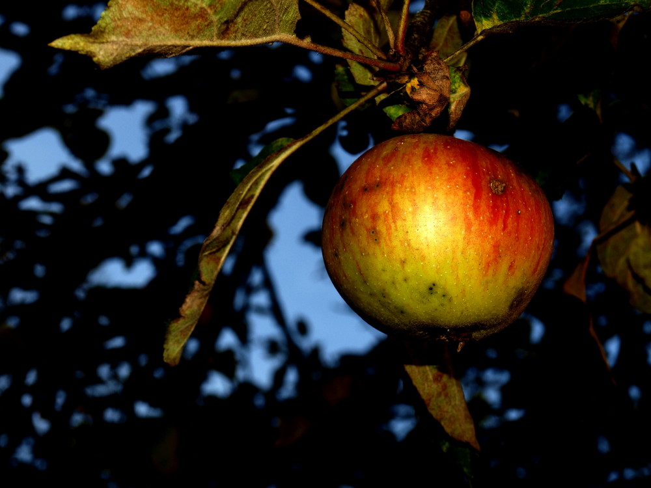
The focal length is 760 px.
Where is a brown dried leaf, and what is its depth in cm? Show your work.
Position in the image: (442, 395)
Opposite edges: (411, 344), (477, 449)
Apparent size = √((477 - 411)² + (449 - 344)²) = 124 px
Actual size ≈ 4.7 cm
Distance from the camera = focal length × actual size / apparent size = 760 × 4.7 / 124 = 28.8 cm
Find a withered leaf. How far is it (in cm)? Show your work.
Position in the image: (426, 95)
Opposite edges: (410, 132), (442, 60)
Apparent size = √((442 - 410)² + (132 - 60)²) = 79 px
Actual size ≈ 2.3 cm
Distance from the camera = focal length × actual size / apparent size = 760 × 2.3 / 79 = 22.1 cm
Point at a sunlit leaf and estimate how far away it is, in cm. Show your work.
Position in the image: (232, 230)
Opposite edges: (163, 356), (380, 85)
Apparent size = √((380 - 163)² + (356 - 85)²) = 347 px
Actual size ≈ 10.8 cm
Distance from the camera = focal length × actual size / apparent size = 760 × 10.8 / 347 = 23.7 cm
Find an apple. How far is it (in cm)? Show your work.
Position in the image: (437, 237)
Opposite edges: (323, 224), (550, 253)
Apparent size = √((550 - 323)² + (253 - 224)²) = 229 px
Actual size ≈ 6.8 cm
Distance from the camera = focal length × actual size / apparent size = 760 × 6.8 / 229 = 22.6 cm
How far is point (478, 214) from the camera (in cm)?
22.1
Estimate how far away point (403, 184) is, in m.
0.223
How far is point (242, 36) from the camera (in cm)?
21.9
